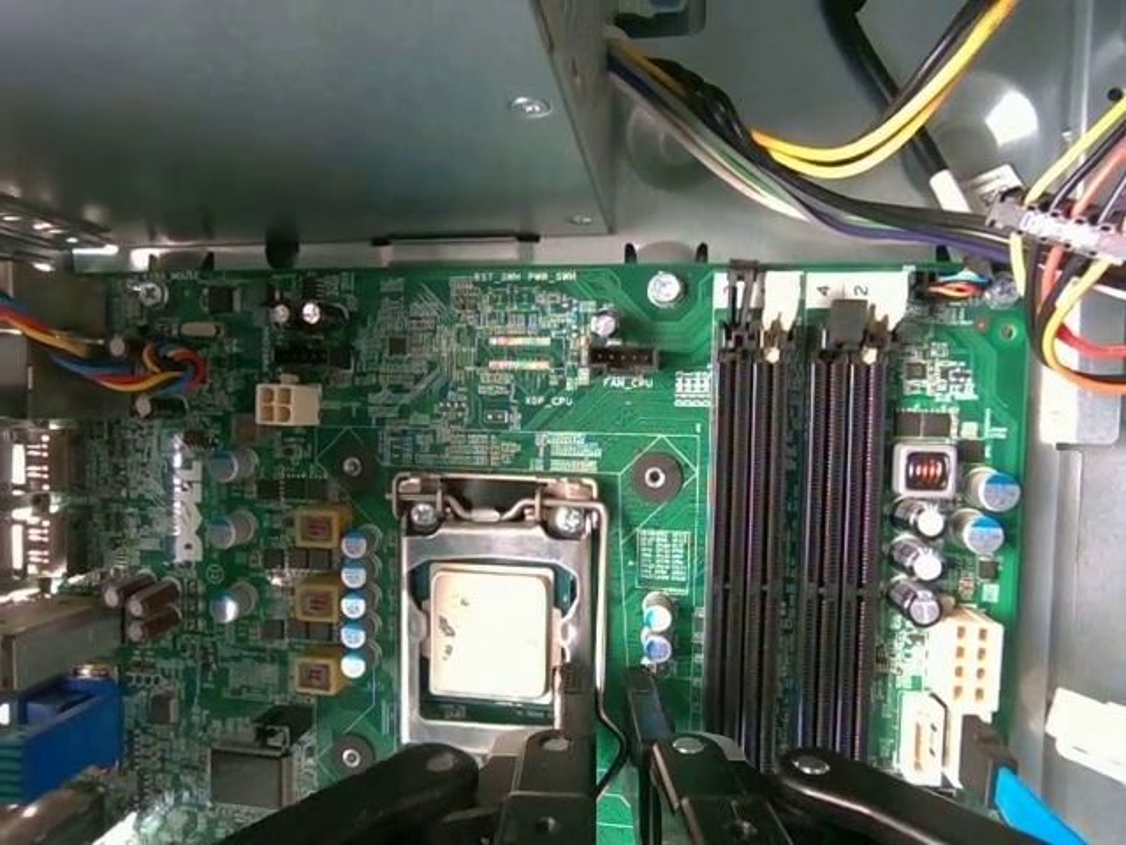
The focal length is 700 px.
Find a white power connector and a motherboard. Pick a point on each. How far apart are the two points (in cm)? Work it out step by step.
White power connector: pixel (966, 661), depth ≈ 14.7 cm
Motherboard: pixel (477, 370), depth ≈ 17.3 cm
Difference in the image plane ≈ 12.5 cm
Depth difference = 17.3 - 14.7 = 2.6 cm
Straight-line distance = √(difference in the image plane² + depth difference²) = √(12.5² + 2.6²) = 12.8 cm
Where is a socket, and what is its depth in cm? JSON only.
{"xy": [497, 601], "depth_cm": 16.8}
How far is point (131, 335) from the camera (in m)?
0.183
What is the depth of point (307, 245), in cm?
18.8
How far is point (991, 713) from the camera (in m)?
0.161
